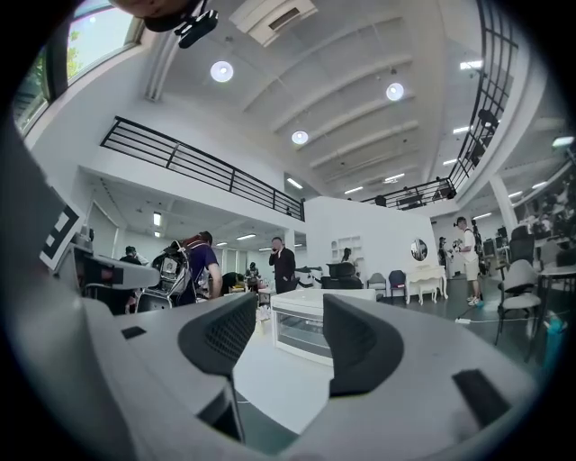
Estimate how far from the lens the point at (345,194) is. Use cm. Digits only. 698.0
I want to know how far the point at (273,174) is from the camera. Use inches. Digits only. 191.8
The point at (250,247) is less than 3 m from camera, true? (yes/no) No
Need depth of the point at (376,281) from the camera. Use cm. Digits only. 329.4
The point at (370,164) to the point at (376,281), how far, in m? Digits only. 5.167
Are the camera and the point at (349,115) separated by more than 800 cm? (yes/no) No
